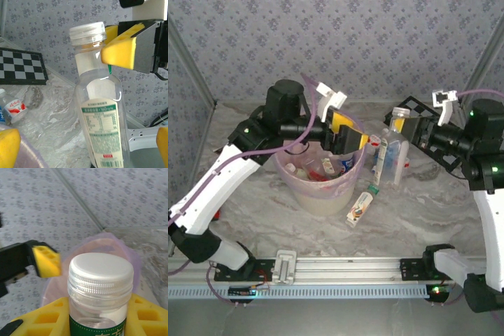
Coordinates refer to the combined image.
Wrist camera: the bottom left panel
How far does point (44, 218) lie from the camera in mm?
832

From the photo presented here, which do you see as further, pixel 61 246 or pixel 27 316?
pixel 61 246

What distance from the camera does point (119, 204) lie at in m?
0.754

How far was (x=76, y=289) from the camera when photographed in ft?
0.235

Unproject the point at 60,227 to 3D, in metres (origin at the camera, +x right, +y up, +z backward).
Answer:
(-0.151, 0.154, -0.895)

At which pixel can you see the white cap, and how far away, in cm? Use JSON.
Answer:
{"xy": [100, 269], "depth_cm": 7.3}

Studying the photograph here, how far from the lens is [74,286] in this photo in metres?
0.073

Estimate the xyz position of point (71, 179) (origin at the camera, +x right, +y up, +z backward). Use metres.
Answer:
(-0.074, 0.436, -0.829)

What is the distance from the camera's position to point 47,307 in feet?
0.253

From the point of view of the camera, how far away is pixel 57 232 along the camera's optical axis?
889 millimetres

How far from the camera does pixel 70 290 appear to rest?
76mm

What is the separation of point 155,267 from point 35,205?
0.706m

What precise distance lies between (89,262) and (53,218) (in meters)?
0.833

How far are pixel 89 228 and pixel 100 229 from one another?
9.5 centimetres

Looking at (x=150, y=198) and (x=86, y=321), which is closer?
(x=86, y=321)

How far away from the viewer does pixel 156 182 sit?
0.524 meters

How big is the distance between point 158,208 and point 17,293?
0.871 m

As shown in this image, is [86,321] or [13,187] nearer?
[86,321]
